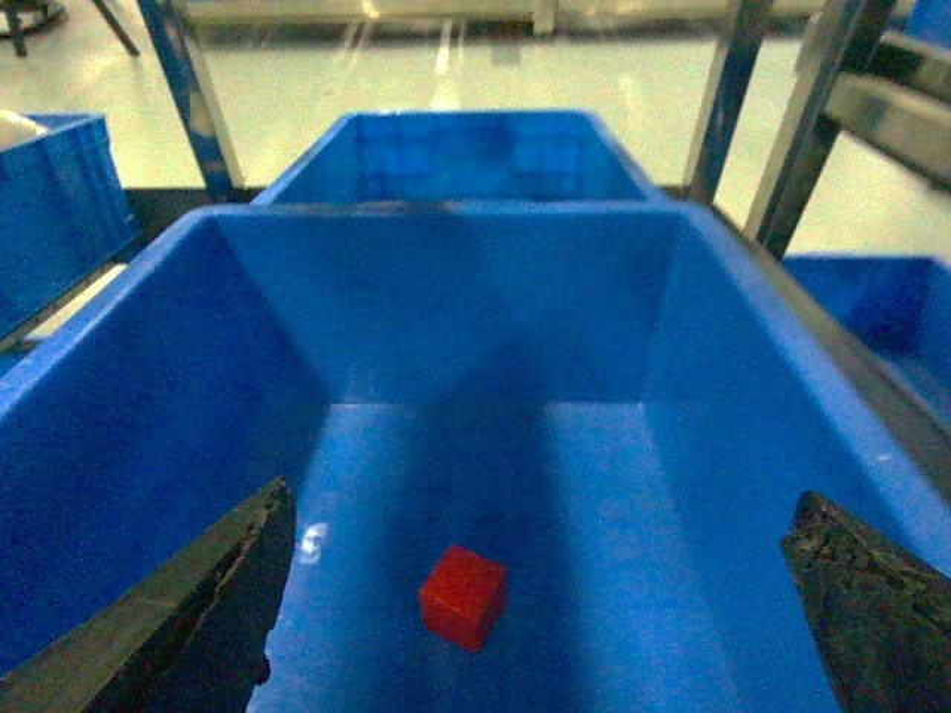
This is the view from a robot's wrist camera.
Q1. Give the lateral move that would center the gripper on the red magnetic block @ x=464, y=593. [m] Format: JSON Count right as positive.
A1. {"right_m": -0.025}

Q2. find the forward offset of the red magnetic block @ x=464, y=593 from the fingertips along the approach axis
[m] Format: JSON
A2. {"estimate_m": 0.139}

